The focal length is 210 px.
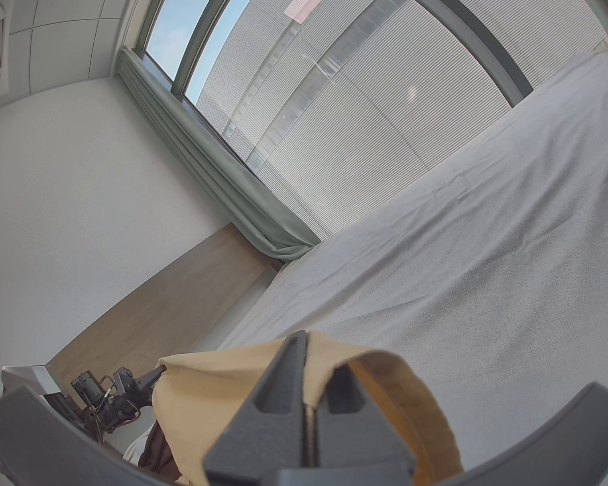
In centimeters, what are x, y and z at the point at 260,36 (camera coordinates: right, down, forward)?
(-25.7, -118.0, 83.6)

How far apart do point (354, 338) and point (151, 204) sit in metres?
1.355

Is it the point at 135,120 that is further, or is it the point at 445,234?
the point at 135,120

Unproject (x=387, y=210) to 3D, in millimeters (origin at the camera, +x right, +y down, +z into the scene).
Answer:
(333, -127, 777)

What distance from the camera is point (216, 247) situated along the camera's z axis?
121.3cm

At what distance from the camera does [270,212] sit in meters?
1.228

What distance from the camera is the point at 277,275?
129.4 cm

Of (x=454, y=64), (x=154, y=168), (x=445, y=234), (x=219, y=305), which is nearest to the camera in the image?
(x=445, y=234)

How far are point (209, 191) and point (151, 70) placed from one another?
133.7 centimetres

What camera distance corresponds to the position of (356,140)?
95.9cm

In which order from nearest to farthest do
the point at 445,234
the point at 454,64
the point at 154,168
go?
1. the point at 445,234
2. the point at 454,64
3. the point at 154,168

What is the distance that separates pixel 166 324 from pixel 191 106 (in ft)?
5.050

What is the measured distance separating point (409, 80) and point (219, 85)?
3.891 feet

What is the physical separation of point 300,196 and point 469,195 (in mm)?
1000

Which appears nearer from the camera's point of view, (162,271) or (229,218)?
(162,271)

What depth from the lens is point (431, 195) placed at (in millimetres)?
553

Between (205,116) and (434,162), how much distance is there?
153.9 centimetres

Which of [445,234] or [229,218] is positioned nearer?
[445,234]

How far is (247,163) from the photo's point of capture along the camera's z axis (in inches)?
52.30

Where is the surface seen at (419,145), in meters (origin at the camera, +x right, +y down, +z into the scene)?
(0.550, -0.455, 0.833)

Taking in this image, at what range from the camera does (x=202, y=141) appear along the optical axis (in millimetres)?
1145

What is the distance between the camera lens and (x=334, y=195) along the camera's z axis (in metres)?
1.169

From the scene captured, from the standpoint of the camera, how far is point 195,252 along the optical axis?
111.7cm
